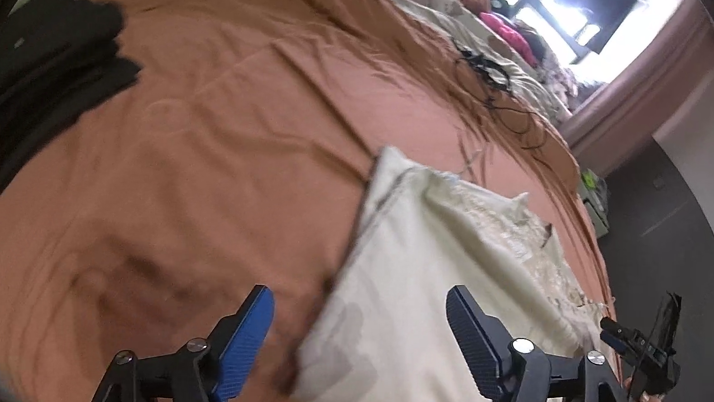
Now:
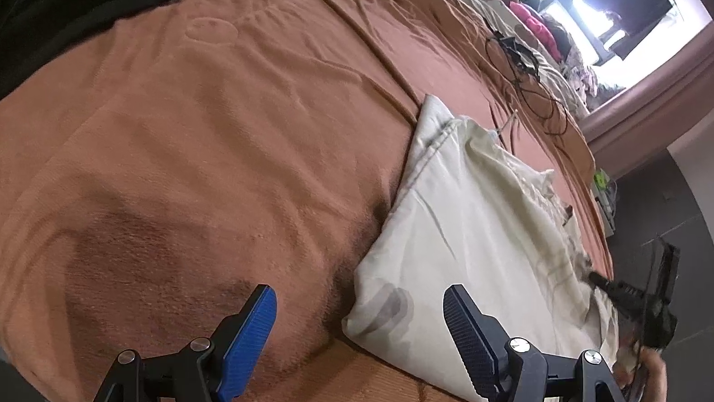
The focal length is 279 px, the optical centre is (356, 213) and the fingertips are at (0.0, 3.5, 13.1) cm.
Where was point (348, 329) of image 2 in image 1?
[302, 392]
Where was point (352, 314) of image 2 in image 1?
[305, 378]
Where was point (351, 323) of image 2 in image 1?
[304, 387]
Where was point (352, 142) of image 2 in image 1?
[298, 221]
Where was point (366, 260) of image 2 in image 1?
[314, 330]
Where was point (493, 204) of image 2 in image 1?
[453, 255]
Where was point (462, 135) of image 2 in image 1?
[416, 188]
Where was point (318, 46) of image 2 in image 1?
[268, 115]
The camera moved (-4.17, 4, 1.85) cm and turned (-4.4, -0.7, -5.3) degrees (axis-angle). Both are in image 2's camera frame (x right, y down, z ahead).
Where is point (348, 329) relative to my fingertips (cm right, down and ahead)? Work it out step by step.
Same point in image 1: (302, 392)
Lens distortion: too large to triangulate
Depth by eye: about 13.5 cm
Right of the camera: about -0.4 cm
Down from the camera: about 6.0 cm
Offset = (right, down, depth) - fingertips = (-0.4, 6.0, 13.5) - (0.0, 3.5, 13.1) = (-0.4, 2.5, 0.4) cm
Is that point where the fingertips would close? no
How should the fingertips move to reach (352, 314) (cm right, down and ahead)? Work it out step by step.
Same point in image 1: (305, 378)
Lens distortion: too large to triangulate
Depth by eye: about 13.6 cm
Right of the camera: about -0.2 cm
Down from the camera: about 5.2 cm
Offset = (right, down, depth) - fingertips = (-0.2, 5.2, 13.6) - (0.0, 3.5, 13.1) = (-0.2, 1.7, 0.5) cm
Is that point where the fingertips would close? maybe
